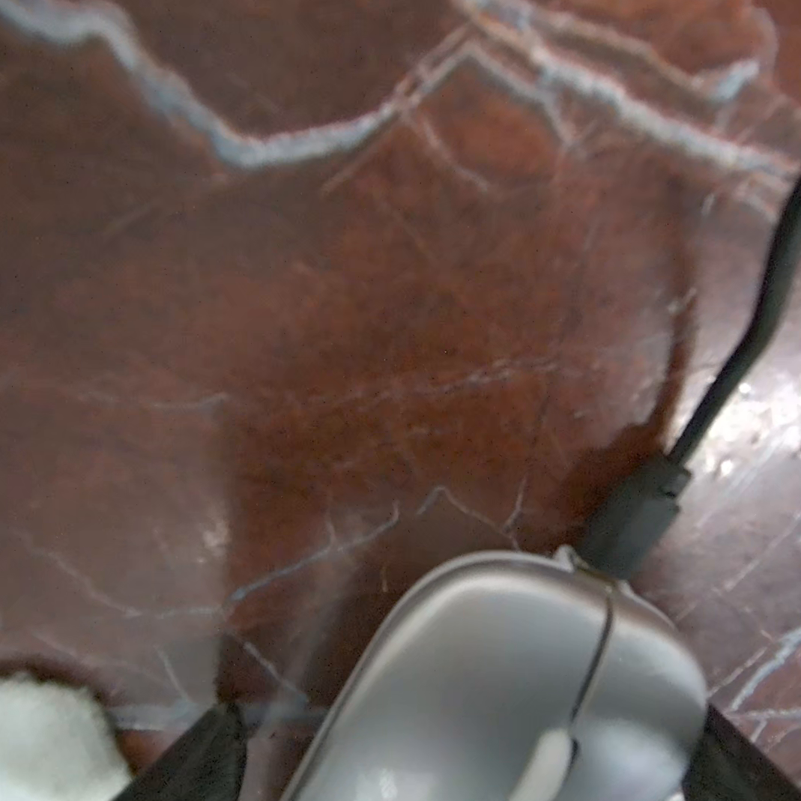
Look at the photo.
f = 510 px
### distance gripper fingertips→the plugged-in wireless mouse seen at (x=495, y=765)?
Close to 26 mm.

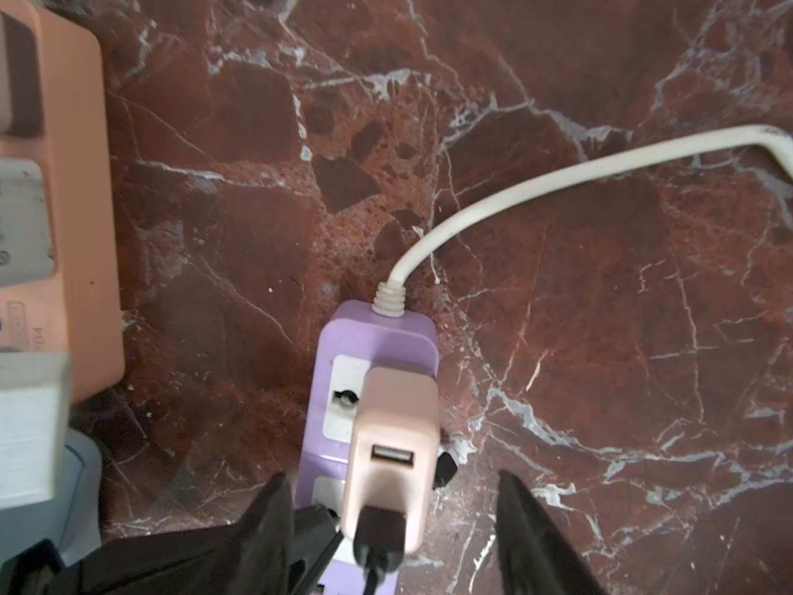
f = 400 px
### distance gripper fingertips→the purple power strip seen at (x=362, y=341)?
Close to 69 mm.

